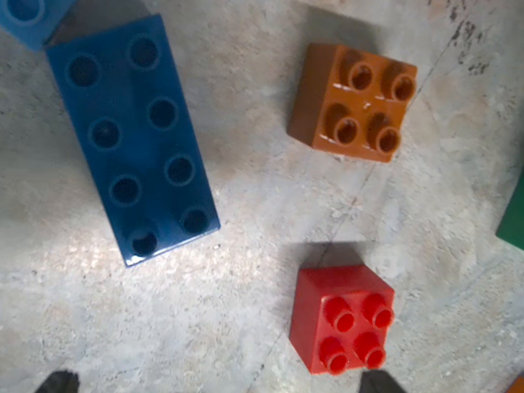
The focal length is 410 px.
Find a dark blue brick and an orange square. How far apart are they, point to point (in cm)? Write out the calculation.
Dark blue brick: at (116, 74), depth ≈ 11.3 cm
Orange square: at (358, 87), depth ≈ 13.1 cm
Gap in the image plane ≈ 7.2 cm
Depth gap = 13.1 − 11.3 = 1.8 cm
Distance = √(gap in the image plane² + depth gap²) = √(7.2² + 1.8²) = 7.4 cm
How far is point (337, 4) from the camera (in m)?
0.147
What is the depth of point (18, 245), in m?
0.136
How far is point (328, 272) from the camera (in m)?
0.169
